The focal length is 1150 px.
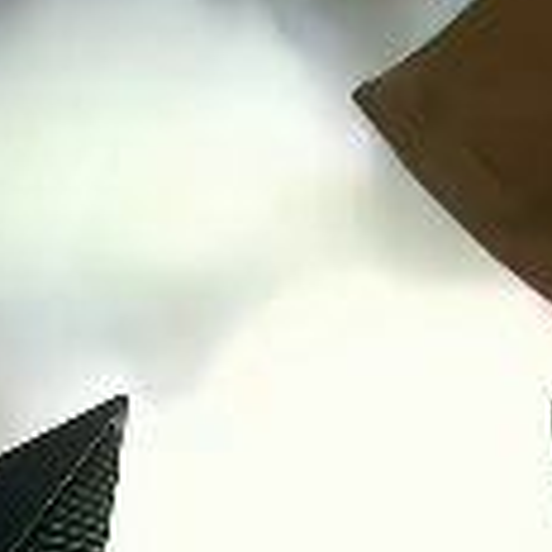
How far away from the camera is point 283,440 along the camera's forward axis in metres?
0.362

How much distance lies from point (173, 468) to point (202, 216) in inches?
3.20

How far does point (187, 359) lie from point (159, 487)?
42 mm

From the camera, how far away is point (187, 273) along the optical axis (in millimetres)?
366

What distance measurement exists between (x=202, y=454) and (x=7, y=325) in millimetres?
75

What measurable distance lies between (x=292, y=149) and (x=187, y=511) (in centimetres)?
11.9

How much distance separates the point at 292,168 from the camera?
1.198 ft

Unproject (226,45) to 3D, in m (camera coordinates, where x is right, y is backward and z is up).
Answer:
(-0.016, -0.368, 0.075)

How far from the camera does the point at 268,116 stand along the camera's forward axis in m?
0.366

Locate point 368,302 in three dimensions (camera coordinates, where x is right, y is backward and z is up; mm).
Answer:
(29, -359, -8)

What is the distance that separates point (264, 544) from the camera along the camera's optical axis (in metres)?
0.350

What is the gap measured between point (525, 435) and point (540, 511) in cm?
2.3

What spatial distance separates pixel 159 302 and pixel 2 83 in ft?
0.292

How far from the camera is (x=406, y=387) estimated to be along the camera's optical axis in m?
0.353

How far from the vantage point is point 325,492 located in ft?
1.170

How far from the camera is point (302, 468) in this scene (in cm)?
36.0

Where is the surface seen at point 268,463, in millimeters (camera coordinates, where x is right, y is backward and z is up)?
(-2, -363, -59)

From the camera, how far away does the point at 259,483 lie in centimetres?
36.2
